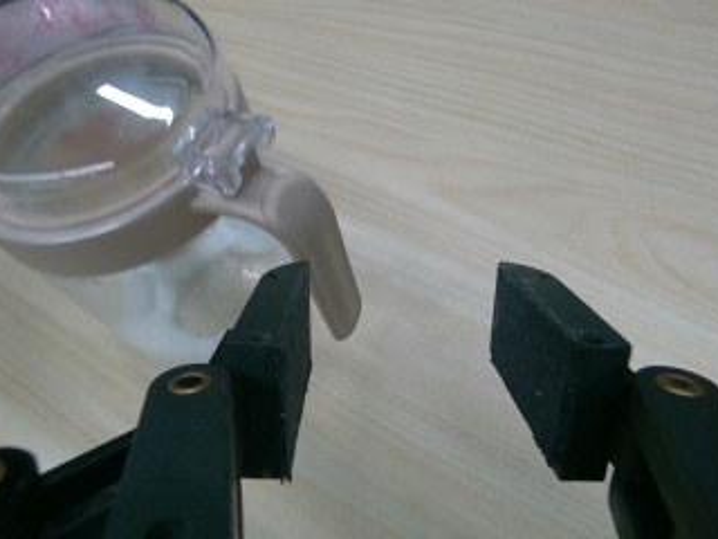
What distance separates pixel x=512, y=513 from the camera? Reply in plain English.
Along the camera's viewing axis, pixel x=512, y=513 is 15.5 centimetres out.
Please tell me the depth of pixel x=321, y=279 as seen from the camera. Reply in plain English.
Pixel x=321, y=279 lies at roughly 12.4 centimetres from the camera.
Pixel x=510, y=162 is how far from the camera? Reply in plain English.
Measured from the camera, pixel x=510, y=162 is 23.0 centimetres away.
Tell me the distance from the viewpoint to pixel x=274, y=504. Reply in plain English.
The estimated depth of pixel x=274, y=504 from the camera is 16.3 centimetres.
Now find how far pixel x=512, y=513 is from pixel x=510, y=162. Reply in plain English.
Between pixel x=510, y=162 and pixel x=512, y=513, the distance is 15.0 centimetres.
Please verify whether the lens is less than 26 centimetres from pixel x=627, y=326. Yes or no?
Yes.
